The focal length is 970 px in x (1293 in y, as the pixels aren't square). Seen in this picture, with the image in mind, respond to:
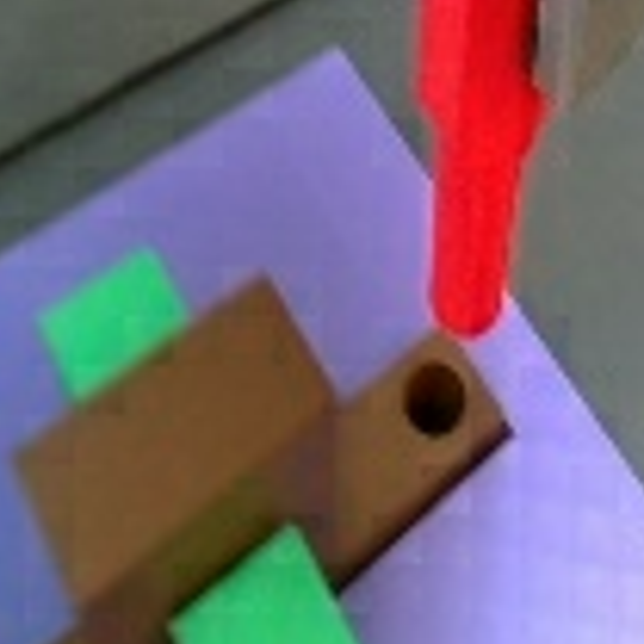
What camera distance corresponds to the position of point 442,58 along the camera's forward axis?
0.147 meters

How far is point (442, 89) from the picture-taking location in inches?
5.95

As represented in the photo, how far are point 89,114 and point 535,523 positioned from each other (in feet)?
0.777

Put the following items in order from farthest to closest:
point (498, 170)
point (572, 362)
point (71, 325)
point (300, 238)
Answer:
point (572, 362) → point (300, 238) → point (71, 325) → point (498, 170)

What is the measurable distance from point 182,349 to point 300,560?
0.143 ft

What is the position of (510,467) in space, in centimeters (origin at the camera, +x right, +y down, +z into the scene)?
(5.7, 3.2, 29.1)

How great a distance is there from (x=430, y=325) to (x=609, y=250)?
116mm

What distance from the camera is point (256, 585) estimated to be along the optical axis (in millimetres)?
220

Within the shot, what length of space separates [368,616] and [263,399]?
8.4 cm

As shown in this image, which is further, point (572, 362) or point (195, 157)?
point (572, 362)

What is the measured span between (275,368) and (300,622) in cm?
4.1

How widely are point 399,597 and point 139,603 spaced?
0.090 metres

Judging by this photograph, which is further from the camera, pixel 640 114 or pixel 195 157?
pixel 640 114

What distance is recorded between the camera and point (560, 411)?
298 millimetres

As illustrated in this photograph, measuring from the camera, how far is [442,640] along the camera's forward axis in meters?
0.271

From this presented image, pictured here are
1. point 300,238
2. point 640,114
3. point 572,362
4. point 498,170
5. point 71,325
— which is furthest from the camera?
point 640,114

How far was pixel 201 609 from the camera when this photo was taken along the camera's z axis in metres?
0.218

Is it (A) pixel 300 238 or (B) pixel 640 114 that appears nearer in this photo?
(A) pixel 300 238

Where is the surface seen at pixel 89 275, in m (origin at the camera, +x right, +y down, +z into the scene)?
(-0.073, -0.012, 0.321)

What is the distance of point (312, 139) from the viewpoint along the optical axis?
344 millimetres

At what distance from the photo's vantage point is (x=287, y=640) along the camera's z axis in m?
0.215

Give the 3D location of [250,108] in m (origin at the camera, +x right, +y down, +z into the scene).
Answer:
(-0.025, -0.058, 0.350)

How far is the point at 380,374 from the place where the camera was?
11.57 inches
